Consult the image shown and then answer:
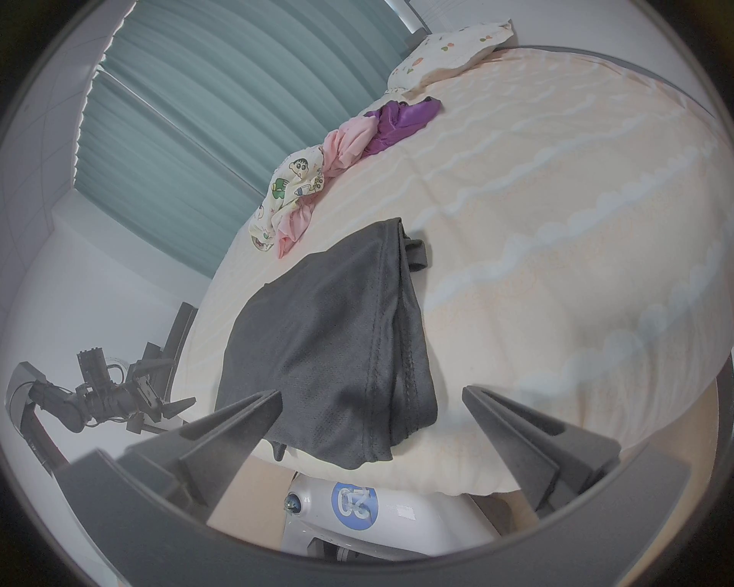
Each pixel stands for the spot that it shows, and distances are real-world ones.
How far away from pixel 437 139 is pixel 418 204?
0.147 m

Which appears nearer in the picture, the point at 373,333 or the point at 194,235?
the point at 373,333

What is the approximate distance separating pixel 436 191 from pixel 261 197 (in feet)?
6.194

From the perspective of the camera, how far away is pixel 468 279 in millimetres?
123

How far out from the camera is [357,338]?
0.131 metres

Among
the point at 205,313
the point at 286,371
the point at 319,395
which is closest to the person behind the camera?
the point at 319,395

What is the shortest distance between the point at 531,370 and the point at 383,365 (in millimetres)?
82

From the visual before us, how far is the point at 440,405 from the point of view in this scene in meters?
0.099

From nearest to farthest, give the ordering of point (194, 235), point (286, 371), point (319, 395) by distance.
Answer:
point (319, 395) < point (286, 371) < point (194, 235)

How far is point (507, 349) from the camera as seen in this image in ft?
0.297

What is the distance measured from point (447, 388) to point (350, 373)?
0.195 feet

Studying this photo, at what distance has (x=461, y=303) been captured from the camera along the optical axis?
0.392 feet

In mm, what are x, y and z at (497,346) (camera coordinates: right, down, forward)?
(72, 29, 95)

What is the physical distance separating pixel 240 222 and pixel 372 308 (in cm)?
218.8

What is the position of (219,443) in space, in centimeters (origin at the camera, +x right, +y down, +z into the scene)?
(-5.0, 5.0, 4.7)

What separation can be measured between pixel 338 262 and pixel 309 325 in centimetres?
5.8

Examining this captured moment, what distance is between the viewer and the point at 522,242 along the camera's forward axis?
0.108 m

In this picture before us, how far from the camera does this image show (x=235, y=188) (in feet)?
4.771

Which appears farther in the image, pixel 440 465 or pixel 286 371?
pixel 286 371

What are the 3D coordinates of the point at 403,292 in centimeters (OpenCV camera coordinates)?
(2.5, -0.1, 13.0)

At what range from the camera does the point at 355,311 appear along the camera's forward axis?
14.0cm

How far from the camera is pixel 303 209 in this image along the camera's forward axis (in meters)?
0.383

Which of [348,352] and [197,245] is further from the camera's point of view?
[197,245]
